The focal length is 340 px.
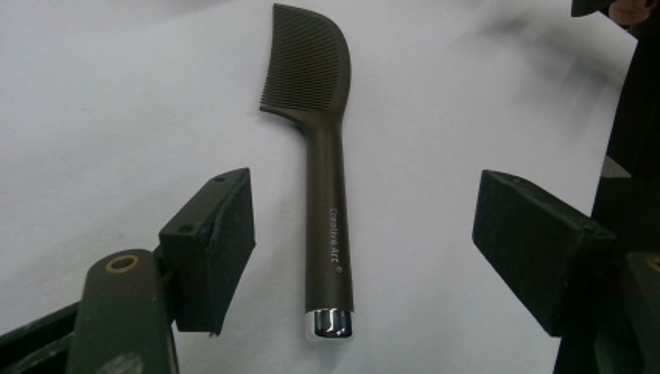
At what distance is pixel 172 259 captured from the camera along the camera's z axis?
69 mm

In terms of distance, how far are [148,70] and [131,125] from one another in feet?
0.122

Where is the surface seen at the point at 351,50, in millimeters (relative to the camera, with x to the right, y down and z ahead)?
(15, -98, 243)

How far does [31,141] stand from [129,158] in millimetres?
38

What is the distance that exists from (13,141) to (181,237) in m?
0.129

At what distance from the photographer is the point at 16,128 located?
14.2cm

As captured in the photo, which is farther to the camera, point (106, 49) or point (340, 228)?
point (106, 49)

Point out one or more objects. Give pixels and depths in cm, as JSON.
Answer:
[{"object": "dark comb", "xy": [318, 141], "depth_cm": 17.4}]

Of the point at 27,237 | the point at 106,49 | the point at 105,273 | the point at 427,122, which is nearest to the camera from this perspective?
the point at 105,273

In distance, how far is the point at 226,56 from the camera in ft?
0.661

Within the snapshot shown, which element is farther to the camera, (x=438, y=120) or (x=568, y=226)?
(x=438, y=120)

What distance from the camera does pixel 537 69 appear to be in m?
0.319

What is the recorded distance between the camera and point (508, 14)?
35.5 centimetres

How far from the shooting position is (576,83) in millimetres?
328

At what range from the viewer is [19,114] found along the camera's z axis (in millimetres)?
146

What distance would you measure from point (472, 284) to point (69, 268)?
0.592 ft

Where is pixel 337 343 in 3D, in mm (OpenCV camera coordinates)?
(3, 65, 141)

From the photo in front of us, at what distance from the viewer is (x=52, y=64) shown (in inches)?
6.40
